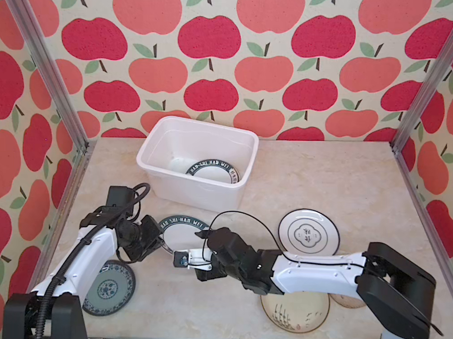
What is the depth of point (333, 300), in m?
0.853
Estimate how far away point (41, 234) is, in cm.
100.6
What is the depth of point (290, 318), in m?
0.833
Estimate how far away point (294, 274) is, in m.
0.586
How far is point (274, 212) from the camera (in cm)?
103.9
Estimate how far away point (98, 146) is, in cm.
124.2
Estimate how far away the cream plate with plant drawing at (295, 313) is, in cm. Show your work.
Actual size ≈ 16.2 cm
Edges: (263, 313), (327, 313)
Size in pixels = 327 - 263 = 64 px
Focal length ≈ 330 px
Distance from the camera = focal length × actual size / size in pixels = 330 × 16.2 / 64 = 83.5 cm
